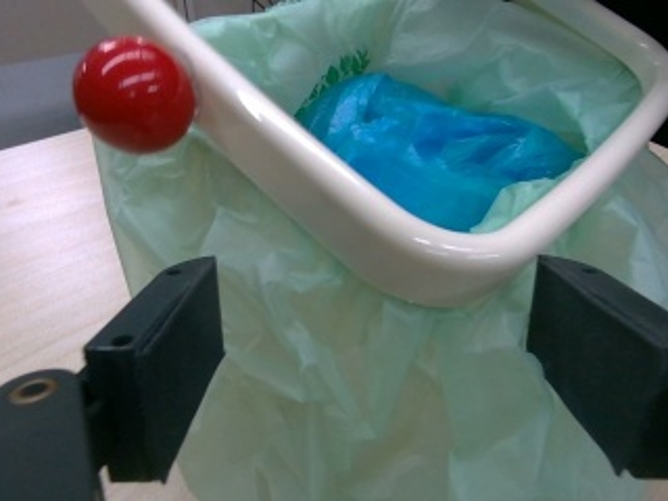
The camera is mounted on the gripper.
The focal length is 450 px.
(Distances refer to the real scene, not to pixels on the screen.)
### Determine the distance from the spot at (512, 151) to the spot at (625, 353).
128 millimetres

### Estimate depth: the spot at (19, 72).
2023 millimetres

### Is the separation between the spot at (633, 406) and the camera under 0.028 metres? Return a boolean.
false

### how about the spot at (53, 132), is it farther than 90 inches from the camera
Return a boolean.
false

